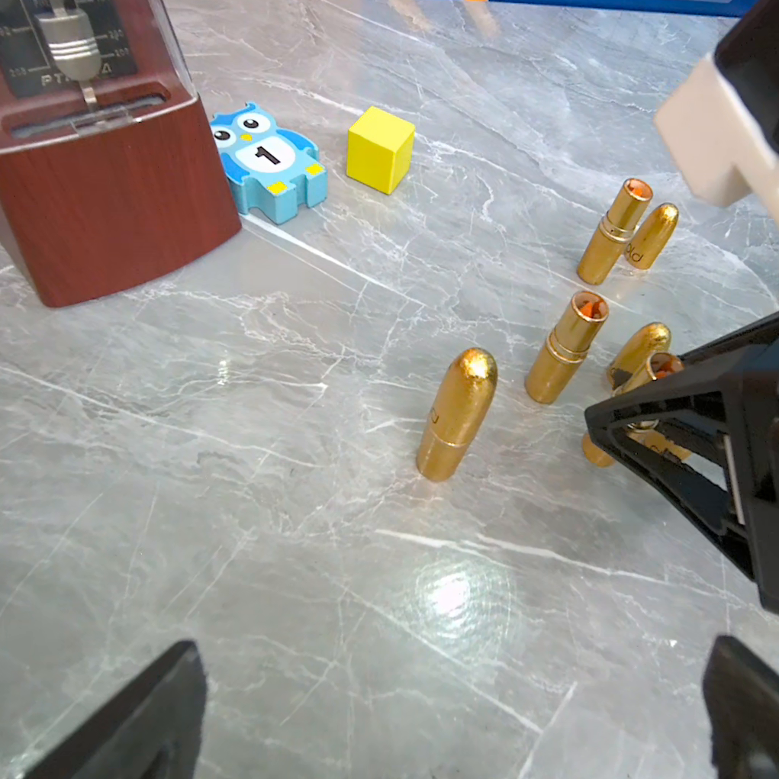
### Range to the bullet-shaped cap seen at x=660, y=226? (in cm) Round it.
31 centimeters

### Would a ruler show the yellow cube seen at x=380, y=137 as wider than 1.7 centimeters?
yep

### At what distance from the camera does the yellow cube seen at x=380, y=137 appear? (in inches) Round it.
11 inches

